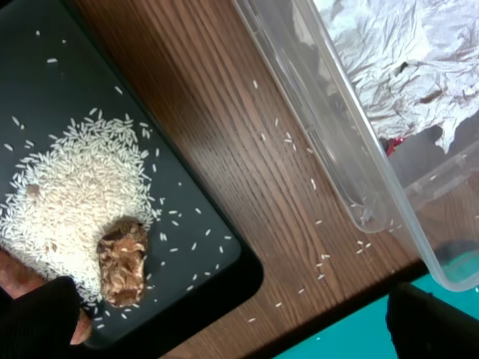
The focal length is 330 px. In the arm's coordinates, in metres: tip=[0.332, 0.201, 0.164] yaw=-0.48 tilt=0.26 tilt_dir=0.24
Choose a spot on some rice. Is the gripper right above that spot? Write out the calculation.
Rice: at (90, 190)
Going straight down, the gripper lands at: (190, 162)
Gap right in the image ≈ -0.077 m
Gap up in the image ≈ -0.019 m
Image right, in the arm's axes = (cos(yaw), sin(yaw)) = (cos(-0.48), sin(-0.48)) = (0.887, -0.462)
Image up, in the arm's axes = (-sin(yaw), cos(yaw)) = (0.462, 0.887)
Move = gap right × image right + gap up × image up = -0.077 × (0.887, -0.462) + (-0.019) × (0.462, 0.887) = (-0.077, 0.019) m
Goal = tip + move = (0.332, 0.201) + (-0.077, 0.019) = (0.255, 0.220) m
Length of the move = √((-0.077)² + 0.019²) = 0.079 m
Lined up (within 0.02 m)? 0.079 ≥ 0.02, so no
